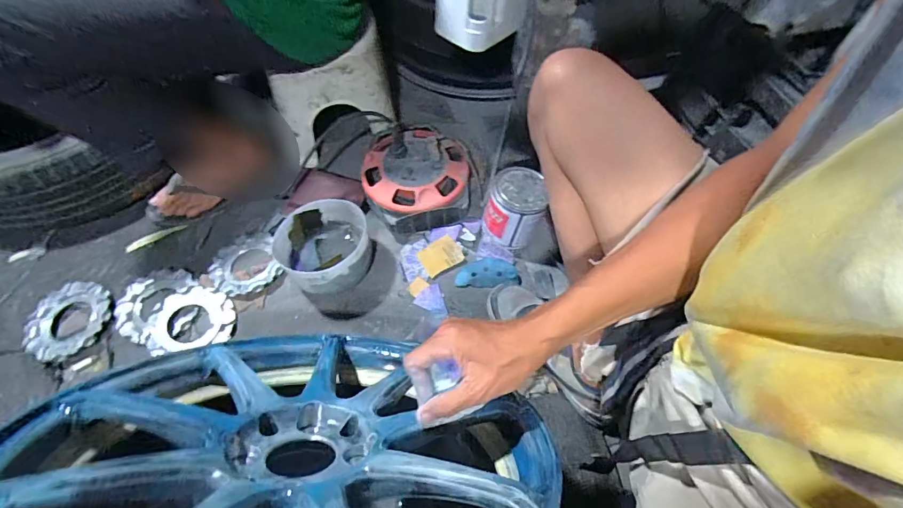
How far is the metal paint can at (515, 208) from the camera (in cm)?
79.5
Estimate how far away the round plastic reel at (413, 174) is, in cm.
82.7
